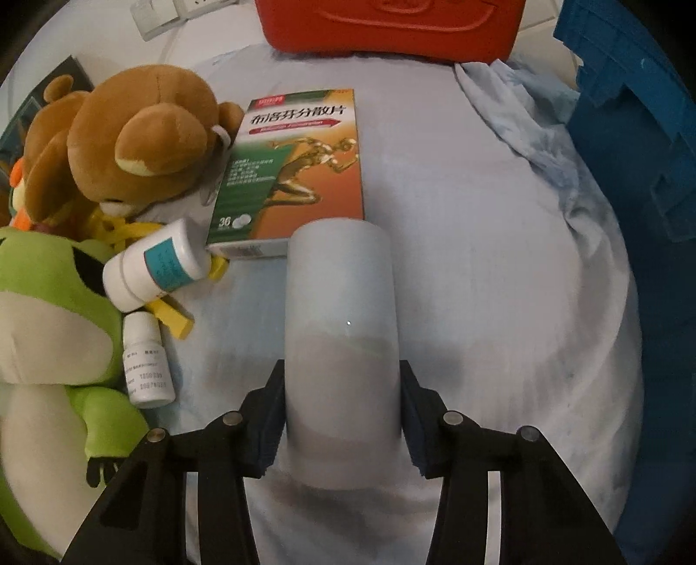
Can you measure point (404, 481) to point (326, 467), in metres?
Around 0.054 m
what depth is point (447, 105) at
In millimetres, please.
Around 178 mm
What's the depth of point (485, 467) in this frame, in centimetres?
Around 5.3 cm
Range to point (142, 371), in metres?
Around 0.107 m
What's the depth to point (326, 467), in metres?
Around 0.079 m
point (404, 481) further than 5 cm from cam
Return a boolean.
True
